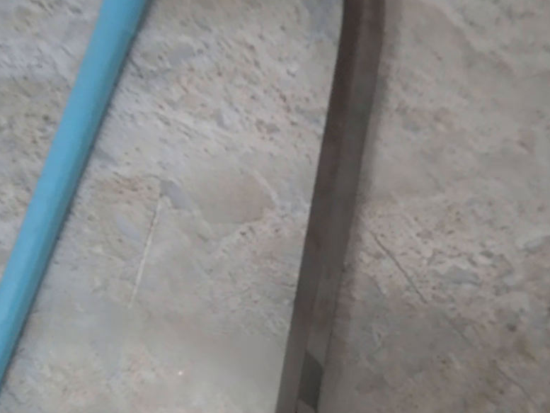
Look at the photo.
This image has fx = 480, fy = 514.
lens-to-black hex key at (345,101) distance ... 9.4 centimetres
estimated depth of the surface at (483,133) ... 9.0 centimetres
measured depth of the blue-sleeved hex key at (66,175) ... 11.1 centimetres
